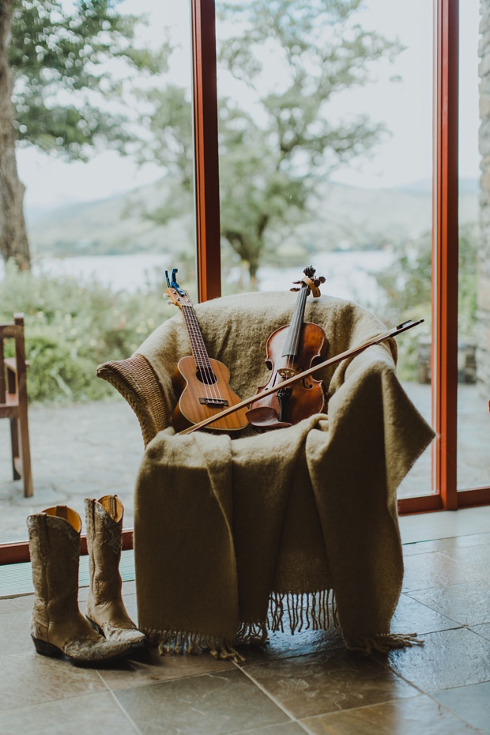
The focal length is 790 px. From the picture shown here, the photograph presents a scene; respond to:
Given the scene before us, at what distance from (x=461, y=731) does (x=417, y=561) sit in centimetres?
106

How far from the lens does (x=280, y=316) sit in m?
2.64

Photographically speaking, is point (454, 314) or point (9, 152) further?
point (454, 314)

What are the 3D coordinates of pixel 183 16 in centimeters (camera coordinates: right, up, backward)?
(-22, 129, -291)

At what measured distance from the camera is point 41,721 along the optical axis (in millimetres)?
1765

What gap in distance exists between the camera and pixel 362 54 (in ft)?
10.3

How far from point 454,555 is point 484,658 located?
786 millimetres

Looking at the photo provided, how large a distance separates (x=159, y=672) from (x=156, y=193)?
1.71 m

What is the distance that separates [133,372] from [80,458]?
0.84 metres

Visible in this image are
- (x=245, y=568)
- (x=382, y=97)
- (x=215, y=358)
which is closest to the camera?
(x=245, y=568)

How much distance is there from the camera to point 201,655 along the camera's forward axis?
2.09 m

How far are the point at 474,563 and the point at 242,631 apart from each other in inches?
39.6

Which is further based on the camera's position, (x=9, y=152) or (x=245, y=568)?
(x=9, y=152)

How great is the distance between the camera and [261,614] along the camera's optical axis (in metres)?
2.08

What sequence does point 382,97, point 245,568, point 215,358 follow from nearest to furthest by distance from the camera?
point 245,568 → point 215,358 → point 382,97

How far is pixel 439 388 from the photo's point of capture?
3301 mm

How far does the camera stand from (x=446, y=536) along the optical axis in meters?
3.00

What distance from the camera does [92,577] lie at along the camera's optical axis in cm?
219

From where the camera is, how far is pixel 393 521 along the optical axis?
2078 mm

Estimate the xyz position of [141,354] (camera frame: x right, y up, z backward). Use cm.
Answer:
(-31, 4, -241)

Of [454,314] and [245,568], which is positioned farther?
[454,314]

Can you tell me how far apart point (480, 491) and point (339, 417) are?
5.36ft

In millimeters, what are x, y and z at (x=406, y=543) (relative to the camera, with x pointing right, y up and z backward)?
(594, -646, -2920)
